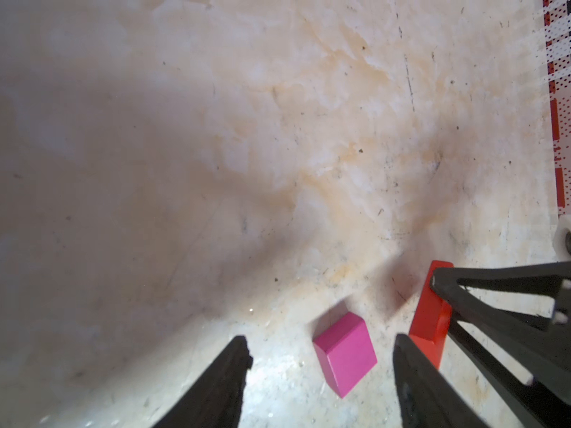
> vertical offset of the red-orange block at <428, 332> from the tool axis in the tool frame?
44 mm down
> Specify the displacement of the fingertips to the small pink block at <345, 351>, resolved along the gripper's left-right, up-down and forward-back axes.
15 mm to the right, 41 mm down and 26 mm forward
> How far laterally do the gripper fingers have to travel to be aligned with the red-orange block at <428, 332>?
69 mm to the right
